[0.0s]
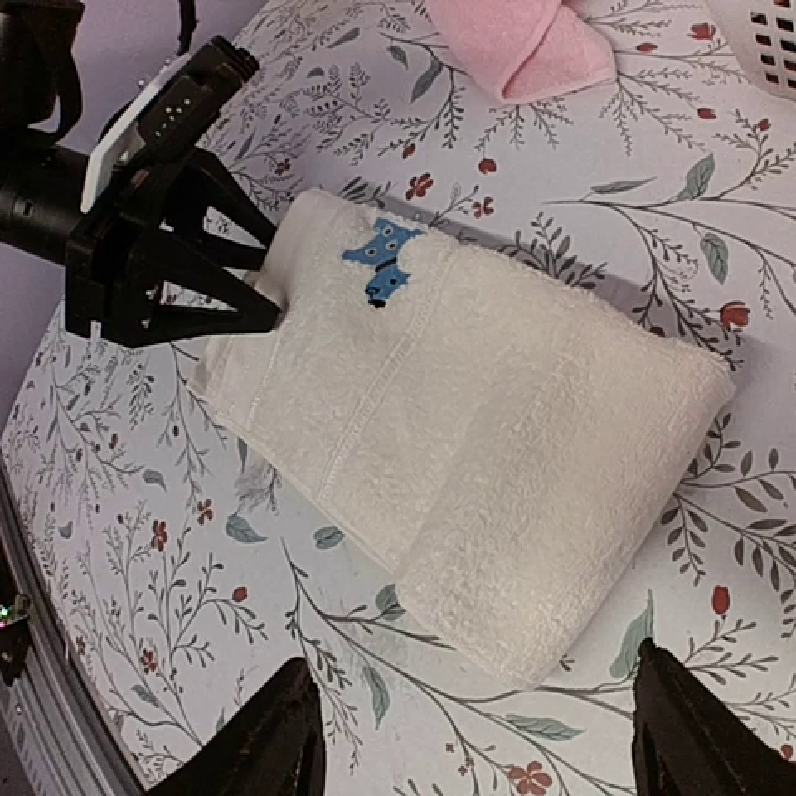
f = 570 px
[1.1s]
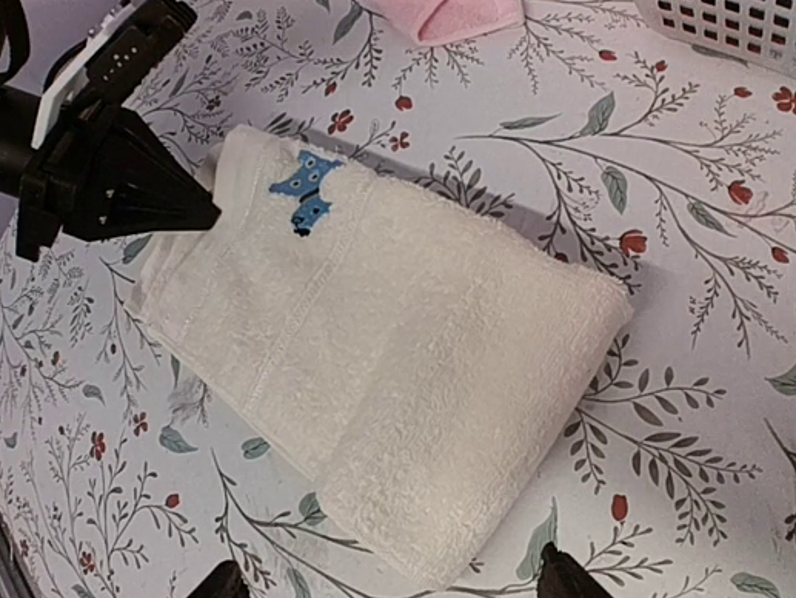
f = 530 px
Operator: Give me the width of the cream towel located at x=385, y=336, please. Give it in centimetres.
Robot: Approximately 12.8 cm
